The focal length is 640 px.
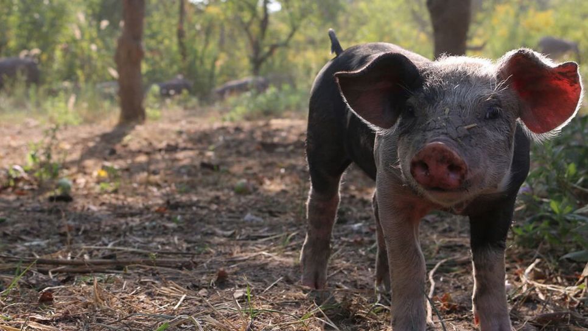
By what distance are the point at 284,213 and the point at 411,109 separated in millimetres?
2855

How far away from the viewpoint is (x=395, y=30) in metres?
21.9

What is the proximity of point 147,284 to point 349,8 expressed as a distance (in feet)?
74.4

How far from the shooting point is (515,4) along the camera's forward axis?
34844 mm

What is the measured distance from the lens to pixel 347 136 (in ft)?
11.3

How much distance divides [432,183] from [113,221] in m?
3.28

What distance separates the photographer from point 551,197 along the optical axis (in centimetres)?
405

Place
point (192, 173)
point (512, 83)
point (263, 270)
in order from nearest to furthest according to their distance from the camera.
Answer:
point (512, 83) < point (263, 270) < point (192, 173)

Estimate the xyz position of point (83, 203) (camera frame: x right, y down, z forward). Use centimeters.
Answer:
(-177, 32, 541)

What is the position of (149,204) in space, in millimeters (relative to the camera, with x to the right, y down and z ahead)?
(-1243, 335, 5535)

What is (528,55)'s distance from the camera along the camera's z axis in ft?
8.56

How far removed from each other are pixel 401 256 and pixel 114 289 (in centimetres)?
152

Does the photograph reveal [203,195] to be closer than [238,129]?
Yes

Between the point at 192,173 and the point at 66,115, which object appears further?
the point at 66,115

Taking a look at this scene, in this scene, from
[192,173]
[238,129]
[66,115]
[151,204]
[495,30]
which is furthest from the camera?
[495,30]

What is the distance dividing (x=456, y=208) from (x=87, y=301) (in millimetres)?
1761

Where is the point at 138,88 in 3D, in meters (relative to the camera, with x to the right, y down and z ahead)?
(-2.54, -1.25, 10.52)

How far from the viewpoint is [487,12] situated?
107ft

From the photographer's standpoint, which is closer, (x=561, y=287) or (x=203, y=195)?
(x=561, y=287)

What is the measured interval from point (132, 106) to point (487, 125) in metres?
8.79

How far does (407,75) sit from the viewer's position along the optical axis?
8.90 feet

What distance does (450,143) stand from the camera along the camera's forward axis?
2238 millimetres

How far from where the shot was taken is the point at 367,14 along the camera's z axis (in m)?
24.7
